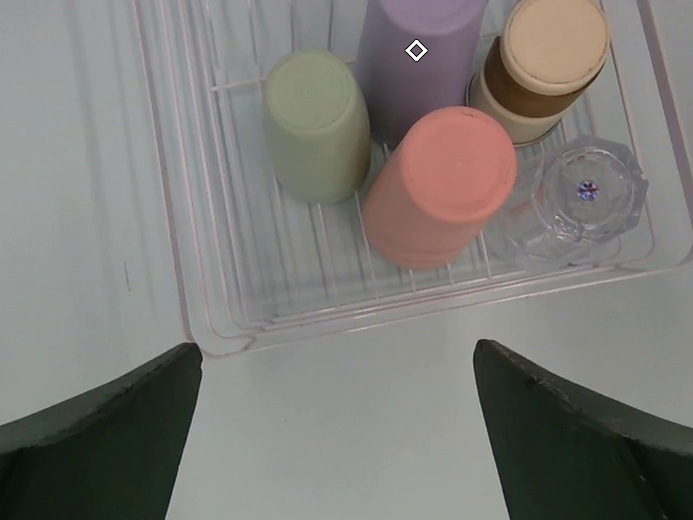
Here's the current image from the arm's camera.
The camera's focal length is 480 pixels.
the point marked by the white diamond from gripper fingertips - 18.9 centimetres
